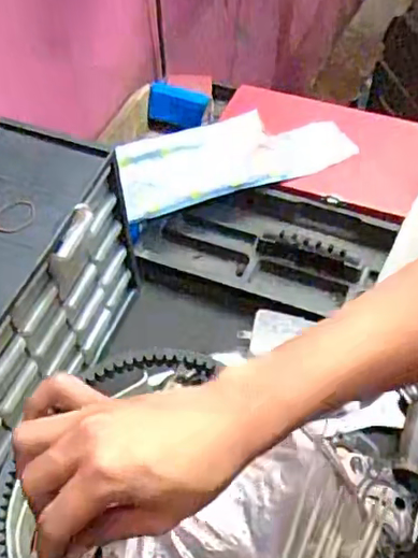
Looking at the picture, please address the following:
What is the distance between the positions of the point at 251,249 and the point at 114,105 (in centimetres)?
30.3

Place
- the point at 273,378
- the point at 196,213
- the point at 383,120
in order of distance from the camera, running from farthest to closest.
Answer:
the point at 383,120 → the point at 196,213 → the point at 273,378

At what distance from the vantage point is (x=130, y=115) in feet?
2.706

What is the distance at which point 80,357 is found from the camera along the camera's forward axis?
0.615 meters

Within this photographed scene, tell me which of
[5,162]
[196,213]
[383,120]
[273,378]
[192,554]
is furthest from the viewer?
[383,120]

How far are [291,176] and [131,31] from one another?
11.57 inches

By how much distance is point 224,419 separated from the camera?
1.140ft

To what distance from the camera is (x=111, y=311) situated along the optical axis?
2.122 ft

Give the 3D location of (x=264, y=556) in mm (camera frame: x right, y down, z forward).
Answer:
(44, 218, 467)

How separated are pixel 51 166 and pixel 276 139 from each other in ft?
1.123

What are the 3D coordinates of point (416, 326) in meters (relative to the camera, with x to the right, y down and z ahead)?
(0.120, 0.028, 0.358)

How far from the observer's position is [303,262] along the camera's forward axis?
2.338 ft

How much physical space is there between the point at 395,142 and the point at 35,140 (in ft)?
1.528

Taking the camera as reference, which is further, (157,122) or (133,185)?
(157,122)

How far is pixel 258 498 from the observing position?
48.6cm

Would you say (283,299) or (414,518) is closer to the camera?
(414,518)

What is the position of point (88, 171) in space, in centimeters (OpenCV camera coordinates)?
(-10.6, -9.4, 54.4)

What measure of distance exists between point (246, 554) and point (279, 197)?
43.1 cm

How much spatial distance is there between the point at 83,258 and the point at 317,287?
27.3cm

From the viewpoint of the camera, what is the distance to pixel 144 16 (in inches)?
33.55

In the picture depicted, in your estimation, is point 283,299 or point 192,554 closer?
point 192,554

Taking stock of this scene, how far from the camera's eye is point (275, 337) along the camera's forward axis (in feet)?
2.095

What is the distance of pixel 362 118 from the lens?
828 mm
